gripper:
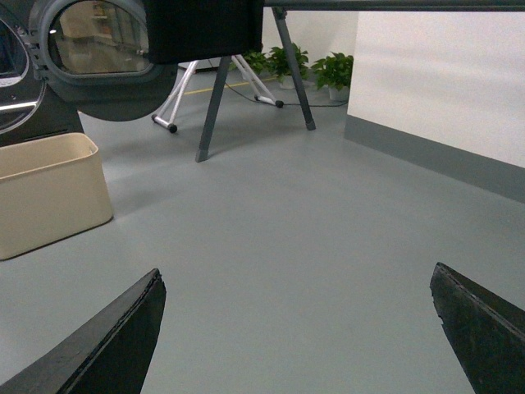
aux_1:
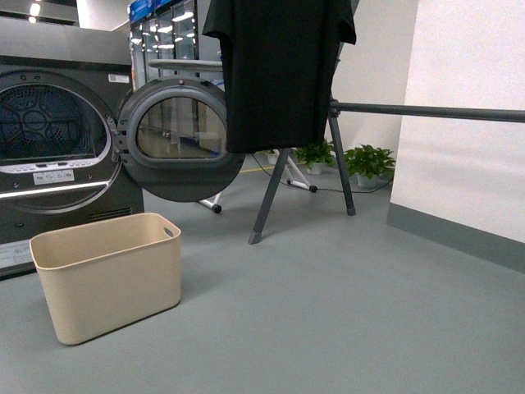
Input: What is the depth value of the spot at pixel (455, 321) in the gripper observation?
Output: Maybe 0.088 metres.
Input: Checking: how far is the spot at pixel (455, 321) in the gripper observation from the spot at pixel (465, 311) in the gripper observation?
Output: ~0.006 metres
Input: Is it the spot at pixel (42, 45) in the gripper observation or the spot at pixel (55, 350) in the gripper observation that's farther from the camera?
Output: The farther one is the spot at pixel (42, 45) in the gripper observation.
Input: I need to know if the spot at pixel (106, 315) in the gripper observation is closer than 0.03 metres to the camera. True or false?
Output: False.
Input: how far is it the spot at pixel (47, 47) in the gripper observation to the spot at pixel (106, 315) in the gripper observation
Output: The distance is about 1.355 metres.
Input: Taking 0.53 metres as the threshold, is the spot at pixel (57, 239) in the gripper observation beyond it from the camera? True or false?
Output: True.
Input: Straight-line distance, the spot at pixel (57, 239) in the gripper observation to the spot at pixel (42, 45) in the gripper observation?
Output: That's roughly 0.667 metres.
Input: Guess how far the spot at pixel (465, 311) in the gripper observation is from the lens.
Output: The depth is 0.084 metres.
